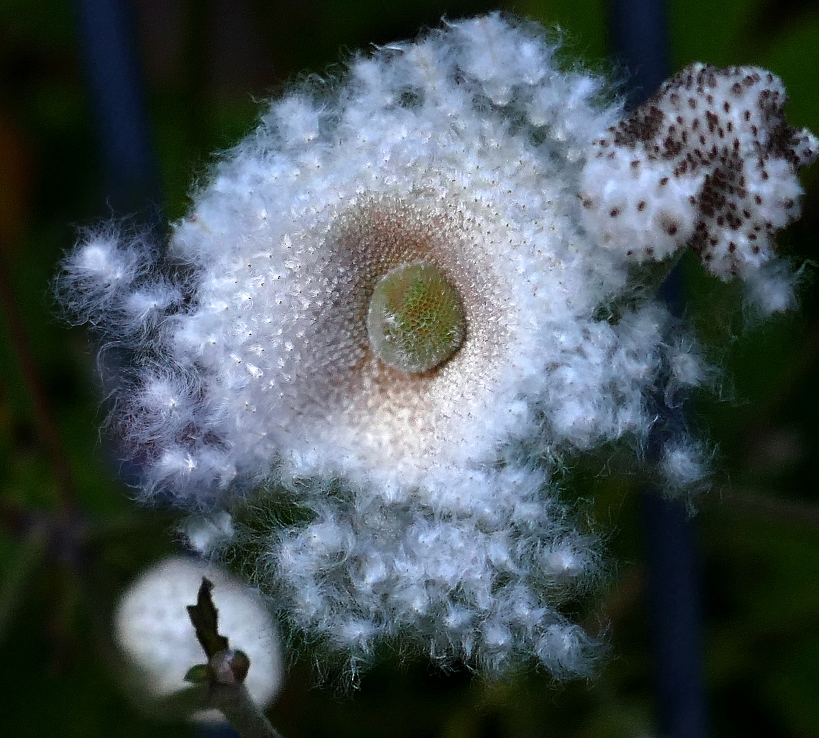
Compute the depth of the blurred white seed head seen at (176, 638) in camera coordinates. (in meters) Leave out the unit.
0.097
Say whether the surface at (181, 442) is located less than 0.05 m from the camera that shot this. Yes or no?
No.
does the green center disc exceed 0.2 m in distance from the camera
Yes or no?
No.
